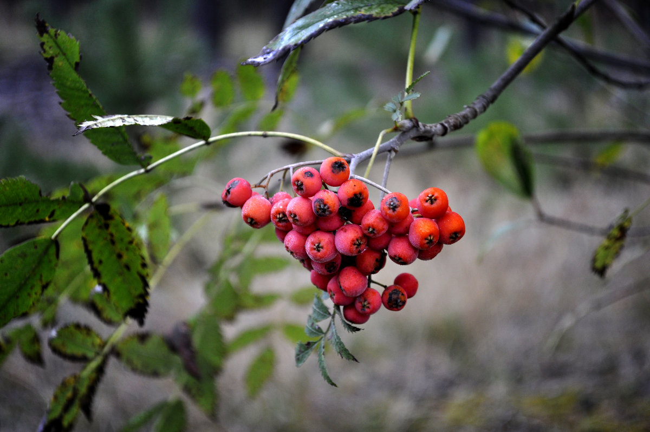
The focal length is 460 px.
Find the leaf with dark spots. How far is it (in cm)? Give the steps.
Location: (117, 262)
Edges: (95, 208), (141, 325)
Apparent span = sqrt((141 - 95)^2 + (325 - 208)^2) = 126 px
True span: about 4.1 cm
Depth = focal length * true span / apparent span = 460 * 4.1 / 126 = 15.0 cm
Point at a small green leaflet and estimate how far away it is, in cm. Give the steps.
Location: (81, 94)
Edges: (36, 20), (125, 164)
Apparent span = sqrt((125 - 36)^2 + (164 - 20)^2) = 169 px
True span: about 5.3 cm
Depth = focal length * true span / apparent span = 460 * 5.3 / 169 = 14.4 cm
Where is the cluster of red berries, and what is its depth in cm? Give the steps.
Location: (351, 233)
Edges: (223, 195), (437, 254)
Apparent span = sqrt((437 - 223)^2 + (254 - 195)^2) = 222 px
True span: about 6.1 cm
Depth = focal length * true span / apparent span = 460 * 6.1 / 222 = 12.6 cm
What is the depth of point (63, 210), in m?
0.15
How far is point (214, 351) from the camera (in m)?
0.20
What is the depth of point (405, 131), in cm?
13.2
